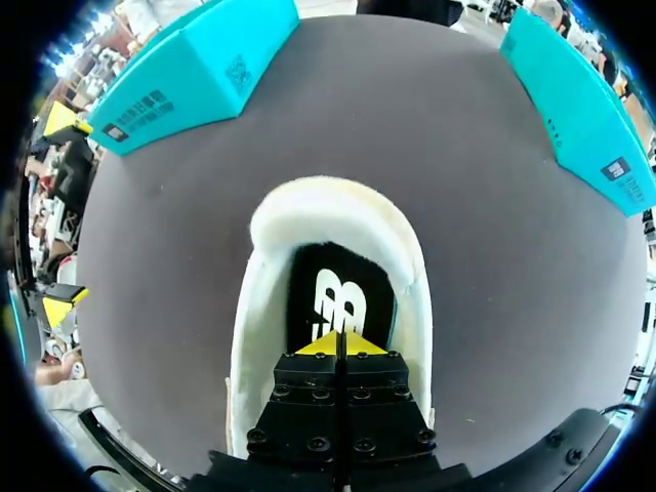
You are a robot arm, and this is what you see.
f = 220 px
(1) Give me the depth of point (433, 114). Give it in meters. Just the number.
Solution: 0.177
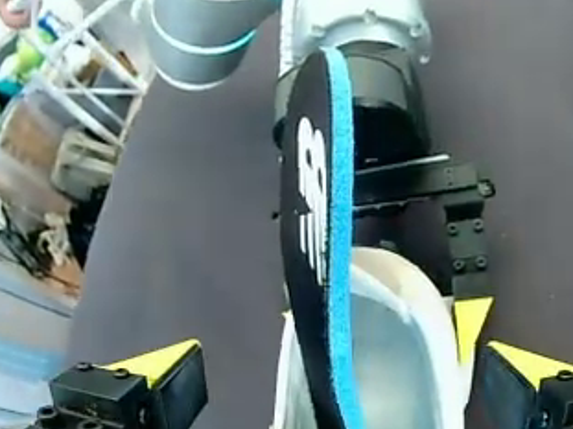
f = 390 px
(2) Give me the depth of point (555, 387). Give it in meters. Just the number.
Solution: 0.064
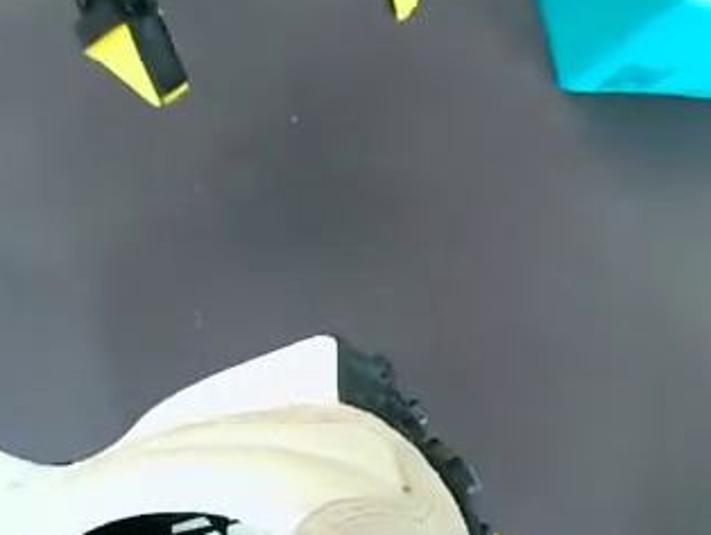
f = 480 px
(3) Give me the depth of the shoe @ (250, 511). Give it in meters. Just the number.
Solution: 0.068
